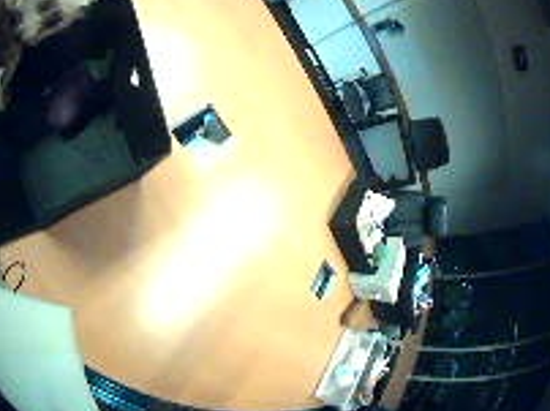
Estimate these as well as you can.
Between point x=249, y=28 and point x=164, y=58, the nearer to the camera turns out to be point x=164, y=58.
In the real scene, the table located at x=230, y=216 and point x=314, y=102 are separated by 75.2 centimeters, point to point.
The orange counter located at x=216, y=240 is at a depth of 57.1 centimeters.
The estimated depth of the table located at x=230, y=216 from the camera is 60.2 centimeters.
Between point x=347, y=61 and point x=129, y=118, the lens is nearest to point x=129, y=118.
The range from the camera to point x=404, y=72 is 163.3 centimeters.
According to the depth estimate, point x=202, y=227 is 54.4 centimeters from the camera.
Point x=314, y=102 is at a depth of 95.2 centimeters.
